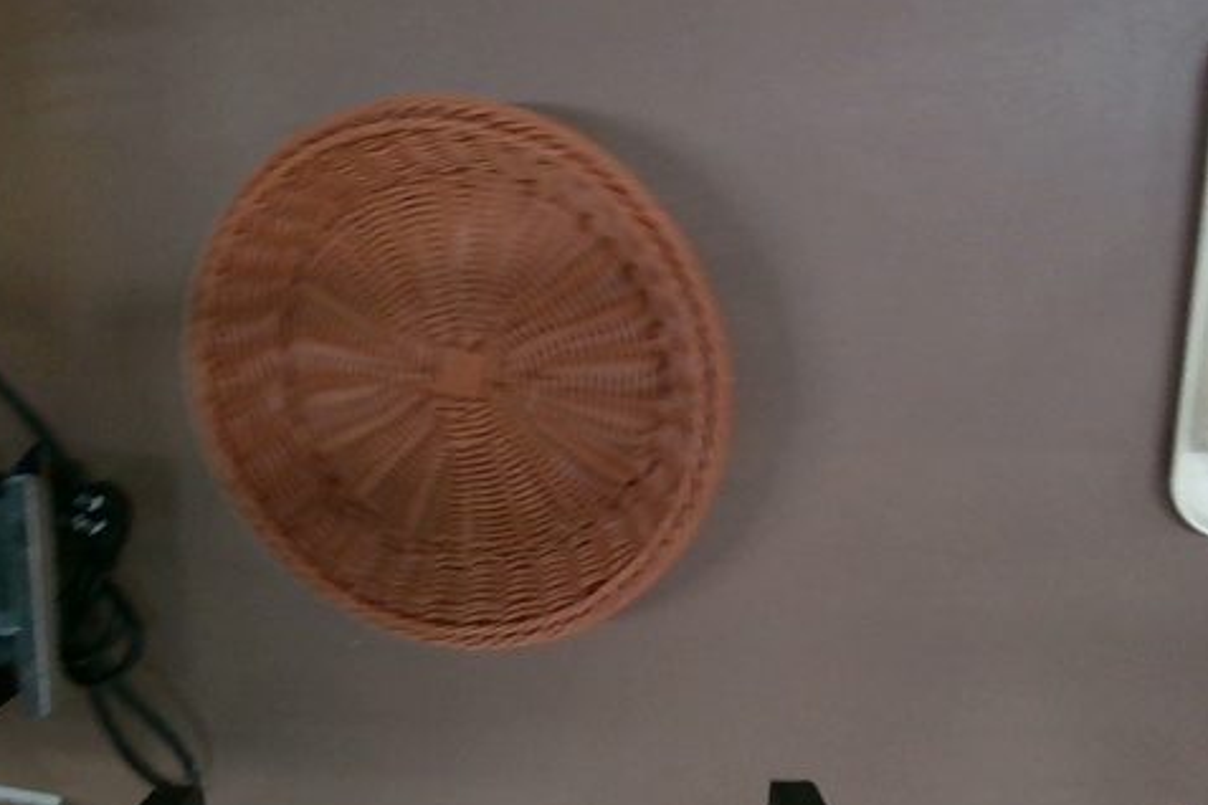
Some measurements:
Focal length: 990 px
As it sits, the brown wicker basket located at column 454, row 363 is 6 cm tall.
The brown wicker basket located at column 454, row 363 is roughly 29 cm across.
